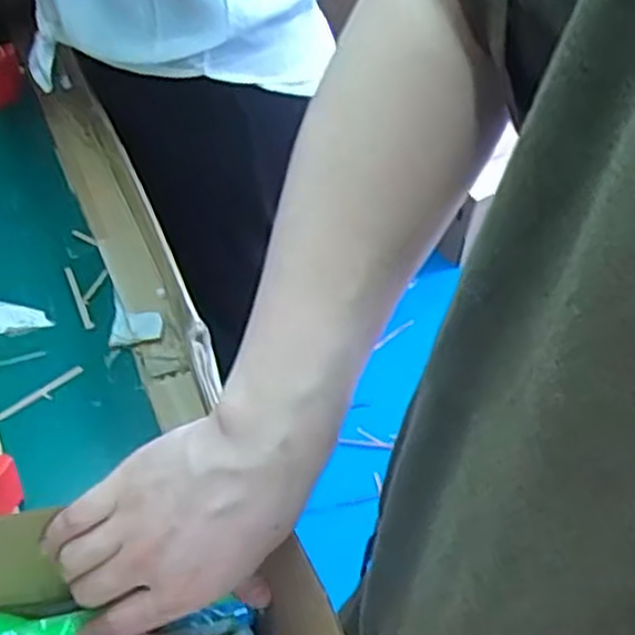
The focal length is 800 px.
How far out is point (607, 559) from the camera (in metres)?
0.196

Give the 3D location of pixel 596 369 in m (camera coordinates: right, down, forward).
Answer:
(0.069, 0.013, 0.204)

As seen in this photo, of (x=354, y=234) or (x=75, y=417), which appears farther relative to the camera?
(x=75, y=417)

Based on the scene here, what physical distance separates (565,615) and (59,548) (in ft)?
0.869

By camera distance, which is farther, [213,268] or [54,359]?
[213,268]

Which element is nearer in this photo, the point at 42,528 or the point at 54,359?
the point at 42,528

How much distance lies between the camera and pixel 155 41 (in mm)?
757

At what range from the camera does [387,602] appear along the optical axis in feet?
1.071

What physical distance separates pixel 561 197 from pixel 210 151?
25.42 inches

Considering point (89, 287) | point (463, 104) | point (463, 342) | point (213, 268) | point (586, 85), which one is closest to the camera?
point (586, 85)

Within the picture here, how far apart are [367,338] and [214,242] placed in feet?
1.917

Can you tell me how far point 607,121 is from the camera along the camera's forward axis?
227mm

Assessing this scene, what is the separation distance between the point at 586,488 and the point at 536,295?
0.068m

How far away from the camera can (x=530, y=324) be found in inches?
9.79

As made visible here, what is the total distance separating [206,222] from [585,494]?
730 mm

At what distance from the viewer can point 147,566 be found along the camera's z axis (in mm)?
372

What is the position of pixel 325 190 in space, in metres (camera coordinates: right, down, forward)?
(0.003, -0.052, 0.329)

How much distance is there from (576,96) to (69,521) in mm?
290

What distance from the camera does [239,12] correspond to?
74.4cm

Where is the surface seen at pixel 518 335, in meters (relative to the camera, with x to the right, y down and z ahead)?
(0.062, 0.006, 0.254)

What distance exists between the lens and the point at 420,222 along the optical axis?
336 mm

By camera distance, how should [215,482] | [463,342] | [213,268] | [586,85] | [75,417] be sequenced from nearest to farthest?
1. [586,85]
2. [463,342]
3. [215,482]
4. [75,417]
5. [213,268]

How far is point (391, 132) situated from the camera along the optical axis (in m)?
0.323
